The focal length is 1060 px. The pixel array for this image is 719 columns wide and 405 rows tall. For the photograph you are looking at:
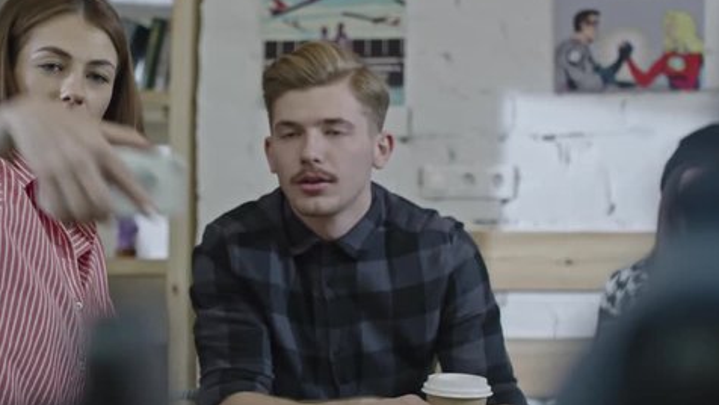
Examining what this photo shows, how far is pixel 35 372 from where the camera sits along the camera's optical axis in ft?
3.31

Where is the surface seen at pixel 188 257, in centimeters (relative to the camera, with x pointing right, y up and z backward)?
(-40, -13, -242)

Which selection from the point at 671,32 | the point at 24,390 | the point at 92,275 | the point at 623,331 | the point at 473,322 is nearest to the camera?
the point at 623,331

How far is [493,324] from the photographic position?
1536 millimetres

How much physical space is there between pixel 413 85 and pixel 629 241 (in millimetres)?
594

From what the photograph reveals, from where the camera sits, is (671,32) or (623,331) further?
(671,32)

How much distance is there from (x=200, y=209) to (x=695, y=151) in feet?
7.20

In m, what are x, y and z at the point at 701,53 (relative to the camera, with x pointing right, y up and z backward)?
(0.74, 0.32, -2.33)

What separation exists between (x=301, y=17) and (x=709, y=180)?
7.41 ft

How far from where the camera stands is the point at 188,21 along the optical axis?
246 cm

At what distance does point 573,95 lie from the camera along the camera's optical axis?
7.78 ft

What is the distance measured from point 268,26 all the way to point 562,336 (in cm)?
221

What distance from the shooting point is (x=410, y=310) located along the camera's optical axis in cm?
149

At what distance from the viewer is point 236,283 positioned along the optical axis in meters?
1.48

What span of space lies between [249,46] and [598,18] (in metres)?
0.79

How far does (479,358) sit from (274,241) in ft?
1.10

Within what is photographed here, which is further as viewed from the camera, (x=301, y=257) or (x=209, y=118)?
(x=209, y=118)

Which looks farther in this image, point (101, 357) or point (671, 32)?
point (671, 32)

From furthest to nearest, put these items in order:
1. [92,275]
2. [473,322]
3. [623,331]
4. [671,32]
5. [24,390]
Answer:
[671,32], [473,322], [92,275], [24,390], [623,331]

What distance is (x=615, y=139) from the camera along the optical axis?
2.35 m

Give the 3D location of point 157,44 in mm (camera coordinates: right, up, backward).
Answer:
(-478, 374, -2498)

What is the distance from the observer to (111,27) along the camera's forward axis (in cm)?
133

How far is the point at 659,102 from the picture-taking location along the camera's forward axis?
2.34 meters
